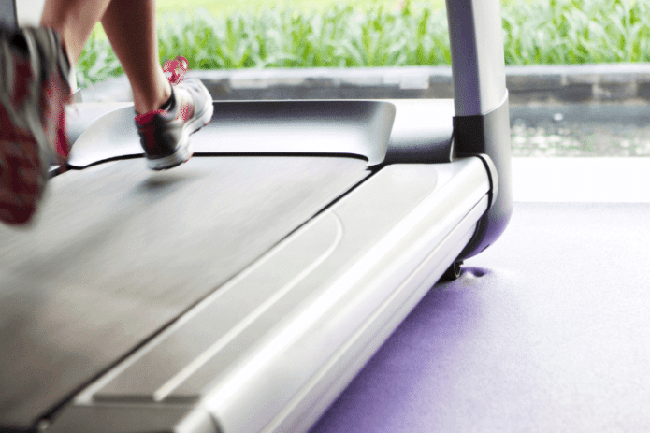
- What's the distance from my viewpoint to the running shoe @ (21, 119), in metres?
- 1.70 m.
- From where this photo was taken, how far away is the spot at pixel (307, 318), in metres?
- 1.59 m.
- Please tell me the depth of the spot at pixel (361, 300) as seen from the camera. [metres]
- 1.69 m.
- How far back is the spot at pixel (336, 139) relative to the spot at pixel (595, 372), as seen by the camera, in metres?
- 0.58 m.
